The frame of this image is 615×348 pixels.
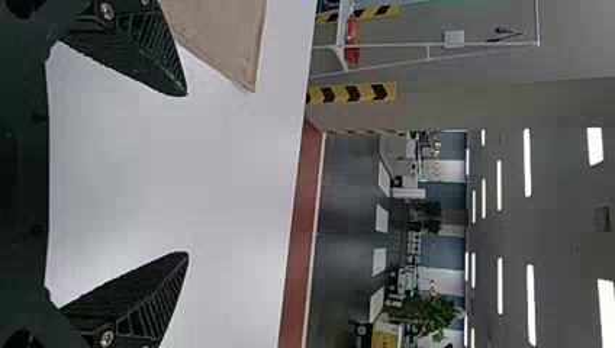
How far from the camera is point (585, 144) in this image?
3.60 m

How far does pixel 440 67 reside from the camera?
206.9 cm

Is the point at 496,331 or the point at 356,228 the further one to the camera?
the point at 496,331

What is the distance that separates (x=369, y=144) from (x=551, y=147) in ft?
8.91

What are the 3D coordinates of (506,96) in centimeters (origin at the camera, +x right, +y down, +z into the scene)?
(127.1, -49.8, 204.0)

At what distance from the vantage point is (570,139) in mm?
3978

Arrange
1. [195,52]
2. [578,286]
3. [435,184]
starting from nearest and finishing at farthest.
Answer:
[195,52] → [578,286] → [435,184]

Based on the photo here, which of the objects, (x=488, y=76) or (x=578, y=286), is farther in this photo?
(x=578, y=286)

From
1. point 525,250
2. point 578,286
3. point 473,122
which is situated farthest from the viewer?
point 525,250

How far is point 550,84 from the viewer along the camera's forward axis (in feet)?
6.08

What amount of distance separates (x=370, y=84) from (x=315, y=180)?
114.8cm

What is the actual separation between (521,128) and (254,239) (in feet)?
8.98

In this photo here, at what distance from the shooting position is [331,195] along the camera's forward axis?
11.802 ft

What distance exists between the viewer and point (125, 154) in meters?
0.26

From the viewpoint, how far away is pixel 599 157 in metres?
3.21

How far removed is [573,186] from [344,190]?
282.9 cm

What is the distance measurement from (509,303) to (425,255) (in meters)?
5.80

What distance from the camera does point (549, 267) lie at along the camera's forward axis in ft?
14.82

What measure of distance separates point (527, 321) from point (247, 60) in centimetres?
672.6

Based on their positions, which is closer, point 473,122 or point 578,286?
point 473,122

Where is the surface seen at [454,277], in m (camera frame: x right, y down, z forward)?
(5.385, 3.970, 11.833)

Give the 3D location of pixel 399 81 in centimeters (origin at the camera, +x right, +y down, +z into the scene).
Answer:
(59.8, -62.2, 215.2)

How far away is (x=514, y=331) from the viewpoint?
19.714ft
